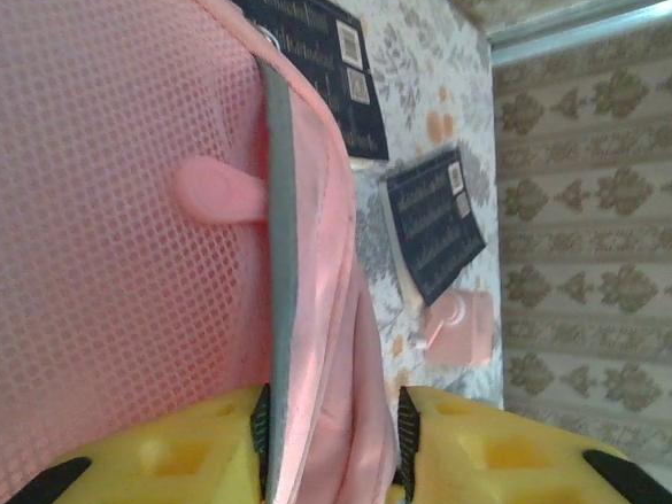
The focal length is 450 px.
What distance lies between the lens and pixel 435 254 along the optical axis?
0.472 meters

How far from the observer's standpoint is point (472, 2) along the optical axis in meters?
0.629

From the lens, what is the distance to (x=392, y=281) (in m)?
0.431

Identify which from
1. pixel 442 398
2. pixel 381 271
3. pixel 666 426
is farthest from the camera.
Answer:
pixel 666 426

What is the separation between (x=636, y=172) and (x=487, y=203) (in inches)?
8.42

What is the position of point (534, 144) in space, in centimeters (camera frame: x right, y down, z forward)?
(32.0, -17.4, 72.0)

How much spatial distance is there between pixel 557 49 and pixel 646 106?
158 millimetres

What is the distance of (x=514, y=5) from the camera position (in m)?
0.638

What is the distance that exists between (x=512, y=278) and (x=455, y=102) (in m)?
0.325

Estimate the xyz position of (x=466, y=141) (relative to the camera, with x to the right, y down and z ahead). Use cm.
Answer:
(17.4, -14.7, 59.4)

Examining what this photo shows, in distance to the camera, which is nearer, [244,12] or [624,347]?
[244,12]

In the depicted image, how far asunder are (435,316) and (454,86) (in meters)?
0.297

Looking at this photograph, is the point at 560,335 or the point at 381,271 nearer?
the point at 381,271

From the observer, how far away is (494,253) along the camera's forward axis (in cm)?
66.8

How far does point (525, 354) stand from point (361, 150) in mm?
532

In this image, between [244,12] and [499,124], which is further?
[499,124]

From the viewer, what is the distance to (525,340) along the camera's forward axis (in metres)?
0.732

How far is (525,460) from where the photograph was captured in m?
0.070

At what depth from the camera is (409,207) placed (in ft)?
1.454

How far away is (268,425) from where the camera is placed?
0.090 m

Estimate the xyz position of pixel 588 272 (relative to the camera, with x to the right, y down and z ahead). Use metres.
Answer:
(0.380, 0.031, 0.676)

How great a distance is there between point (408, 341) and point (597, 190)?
42.2cm

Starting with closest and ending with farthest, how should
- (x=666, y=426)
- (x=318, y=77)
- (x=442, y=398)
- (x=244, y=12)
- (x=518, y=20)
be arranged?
(x=442, y=398)
(x=244, y=12)
(x=318, y=77)
(x=666, y=426)
(x=518, y=20)
